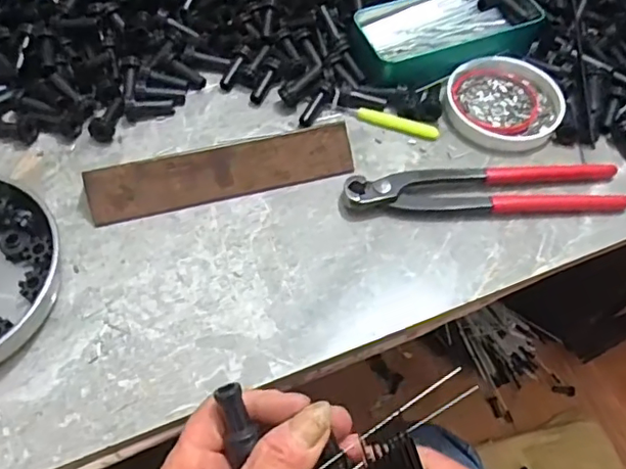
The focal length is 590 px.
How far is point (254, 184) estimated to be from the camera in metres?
0.413

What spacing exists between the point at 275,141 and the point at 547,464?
0.955 metres

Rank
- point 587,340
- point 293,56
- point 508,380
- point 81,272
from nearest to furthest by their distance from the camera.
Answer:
point 81,272 < point 293,56 < point 587,340 < point 508,380

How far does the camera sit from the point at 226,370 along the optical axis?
34.3 centimetres

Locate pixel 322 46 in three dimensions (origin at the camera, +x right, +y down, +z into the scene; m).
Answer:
(0.008, -0.158, 0.491)

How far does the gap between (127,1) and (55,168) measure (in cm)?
16.6

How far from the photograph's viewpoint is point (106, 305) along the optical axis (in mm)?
365

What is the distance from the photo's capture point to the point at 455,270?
0.385 m

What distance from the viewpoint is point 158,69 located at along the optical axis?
46.5 cm

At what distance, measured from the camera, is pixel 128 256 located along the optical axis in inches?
15.14

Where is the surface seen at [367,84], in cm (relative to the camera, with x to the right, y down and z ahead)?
(4.4, -12.1, 47.0)

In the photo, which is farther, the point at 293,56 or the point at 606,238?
the point at 293,56

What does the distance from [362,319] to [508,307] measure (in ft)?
2.877

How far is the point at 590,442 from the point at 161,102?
103.4cm

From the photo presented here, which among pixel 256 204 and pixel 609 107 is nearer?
pixel 256 204

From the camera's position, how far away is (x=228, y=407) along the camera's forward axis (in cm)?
27.3

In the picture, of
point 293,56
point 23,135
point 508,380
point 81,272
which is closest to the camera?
point 81,272

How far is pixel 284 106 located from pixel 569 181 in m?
0.224

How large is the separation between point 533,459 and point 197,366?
95.8 centimetres

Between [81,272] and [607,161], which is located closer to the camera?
[81,272]

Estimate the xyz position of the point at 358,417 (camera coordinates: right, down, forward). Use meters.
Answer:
(0.085, 0.341, 1.093)

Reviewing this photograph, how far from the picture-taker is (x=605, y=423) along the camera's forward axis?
115.8 cm

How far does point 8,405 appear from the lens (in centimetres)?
33.0
